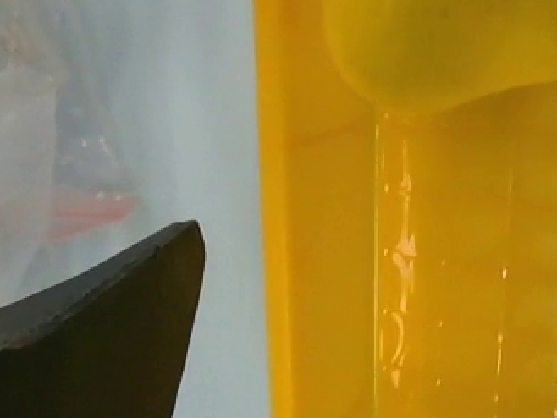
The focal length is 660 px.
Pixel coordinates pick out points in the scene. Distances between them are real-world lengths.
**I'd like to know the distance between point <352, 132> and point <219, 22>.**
0.09 metres.

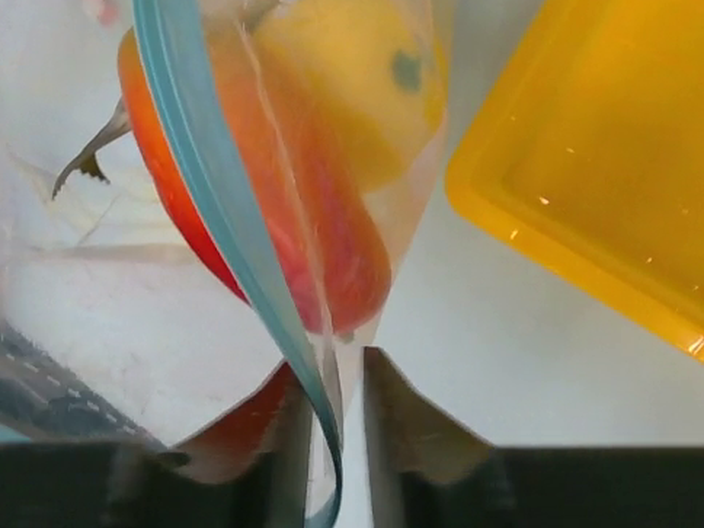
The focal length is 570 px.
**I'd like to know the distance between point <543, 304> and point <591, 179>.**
0.07 metres.

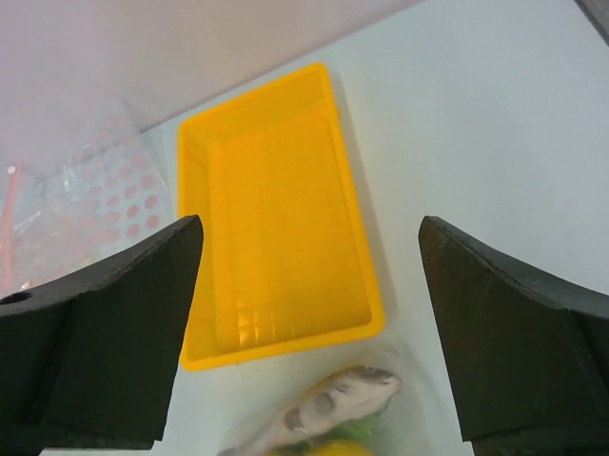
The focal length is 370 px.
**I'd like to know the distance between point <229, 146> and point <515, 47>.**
0.42 metres.

